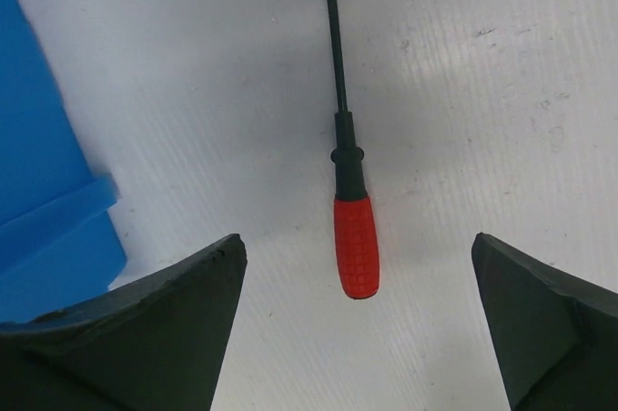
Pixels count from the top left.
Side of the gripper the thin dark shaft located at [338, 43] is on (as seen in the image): left
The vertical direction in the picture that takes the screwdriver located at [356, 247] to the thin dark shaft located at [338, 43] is up.
